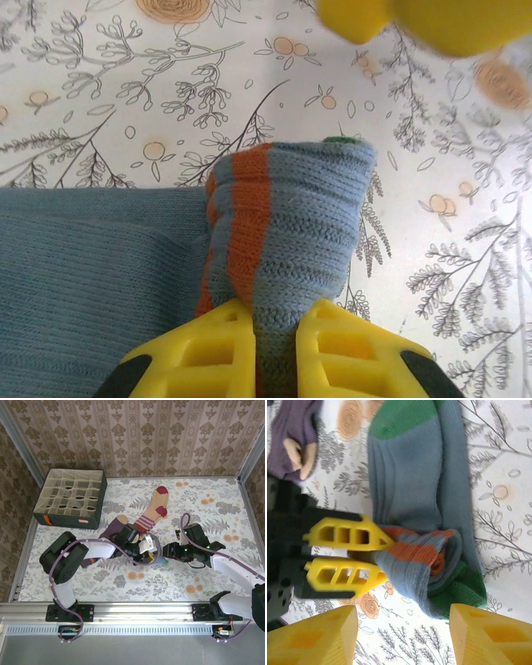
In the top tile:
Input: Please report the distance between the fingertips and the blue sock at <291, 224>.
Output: around 1.3 in
